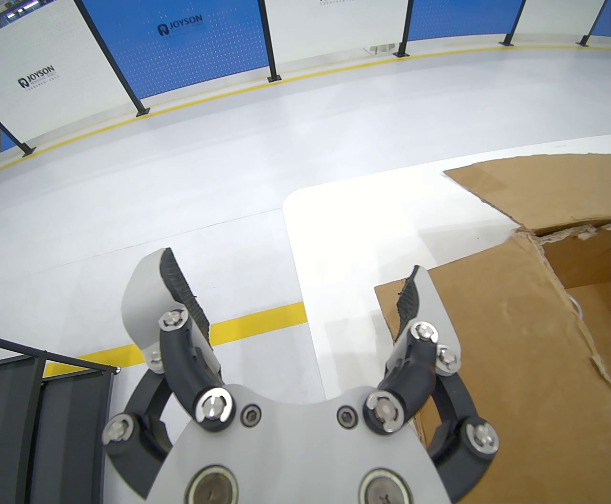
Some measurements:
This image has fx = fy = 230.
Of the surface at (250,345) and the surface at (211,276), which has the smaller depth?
surface at (250,345)
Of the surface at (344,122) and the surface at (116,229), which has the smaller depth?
surface at (116,229)
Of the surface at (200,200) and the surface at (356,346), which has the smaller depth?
surface at (356,346)
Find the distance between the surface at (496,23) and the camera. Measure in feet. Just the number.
6.9
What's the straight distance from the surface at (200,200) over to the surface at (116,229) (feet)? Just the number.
1.8
